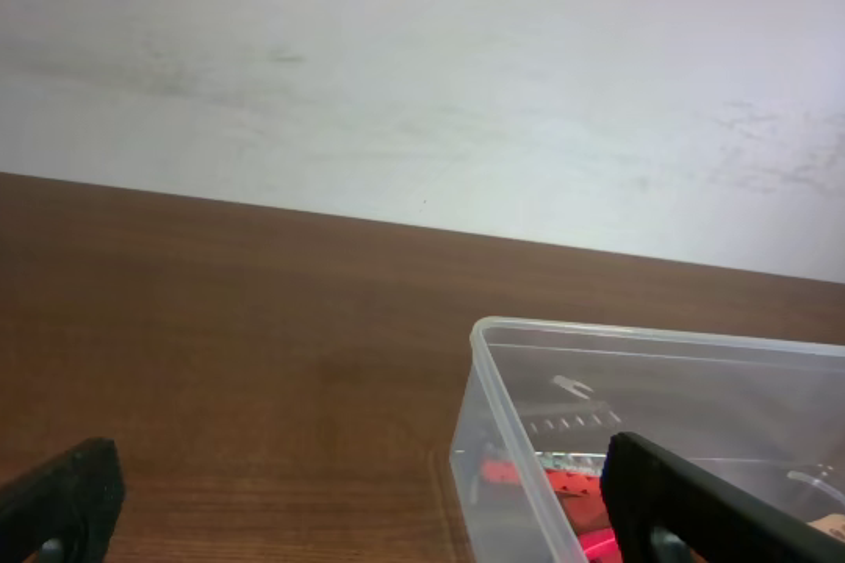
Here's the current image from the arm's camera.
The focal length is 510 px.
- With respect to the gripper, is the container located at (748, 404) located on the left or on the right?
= right
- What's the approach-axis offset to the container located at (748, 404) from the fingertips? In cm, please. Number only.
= 19.7
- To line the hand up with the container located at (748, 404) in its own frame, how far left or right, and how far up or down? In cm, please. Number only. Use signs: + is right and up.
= [25.7, -15.0]
